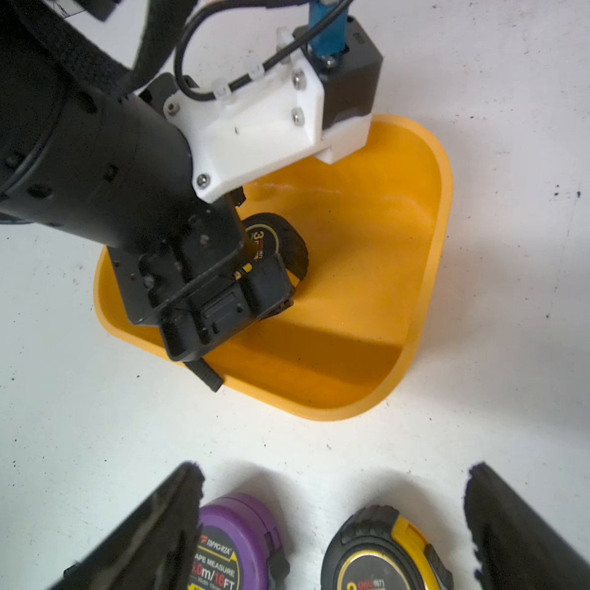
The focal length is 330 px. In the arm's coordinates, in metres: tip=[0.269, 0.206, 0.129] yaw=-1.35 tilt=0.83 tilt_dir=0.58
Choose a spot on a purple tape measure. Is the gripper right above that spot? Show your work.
Purple tape measure: pixel (240, 560)
Going straight down, the gripper lands at: (399, 440)
Error right in the picture ≈ -0.088 m
Error up in the picture ≈ -0.060 m
Picture right, in the arm's axes = (cos(yaw), sin(yaw)) = (cos(-1.35), sin(-1.35)) = (0.219, -0.976)
Picture up, in the arm's axes = (-sin(yaw), cos(yaw)) = (0.976, 0.219)
Move = error right × picture right + error up × picture up = -0.088 × (0.219, -0.976) + (-0.060) × (0.976, 0.219) = (-0.078, 0.073) m
Target = tip + move = (0.269, 0.206) + (-0.078, 0.073) = (0.191, 0.279) m
Length of the move = √((-0.078)² + 0.073²) = 0.107 m
Lined up (within 0.02 m)? 0.107 ≥ 0.02, so no
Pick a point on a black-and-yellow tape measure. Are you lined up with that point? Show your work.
Black-and-yellow tape measure: pixel (380, 554)
Going straight down, the gripper lands at: (399, 440)
Error right in the picture ≈ -0.006 m
Error up in the picture ≈ -0.046 m
Picture right, in the arm's axes = (cos(yaw), sin(yaw)) = (cos(-1.35), sin(-1.35)) = (0.219, -0.976)
Picture up, in the arm's axes = (-sin(yaw), cos(yaw)) = (0.976, 0.219)
Move = error right × picture right + error up × picture up = -0.006 × (0.219, -0.976) + (-0.046) × (0.976, 0.219) = (-0.046, -0.004) m
Target = tip + move = (0.269, 0.206) + (-0.046, -0.004) = (0.223, 0.202) m
Length of the move = √((-0.046)² + (-0.004)²) = 0.046 m
Lined up (within 0.02 m)? 0.046 ≥ 0.02, so no
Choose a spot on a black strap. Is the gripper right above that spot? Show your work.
Black strap: pixel (79, 56)
Going straight down, the gripper lands at: (399, 440)
Error right in the picture ≈ -0.056 m
Error up in the picture ≈ 0.109 m
Picture right, in the arm's axes = (cos(yaw), sin(yaw)) = (cos(-1.35), sin(-1.35)) = (0.219, -0.976)
Picture up, in the arm's axes = (-sin(yaw), cos(yaw)) = (0.976, 0.219)
Move = error right × picture right + error up × picture up = -0.056 × (0.219, -0.976) + 0.109 × (0.976, 0.219) = (0.094, 0.079) m
Target = tip + move = (0.269, 0.206) + (0.094, 0.079) = (0.363, 0.285) m
Length of the move = √(0.094² + 0.079²) = 0.123 m
Lined up (within 0.02 m)? 0.123 ≥ 0.02, so no
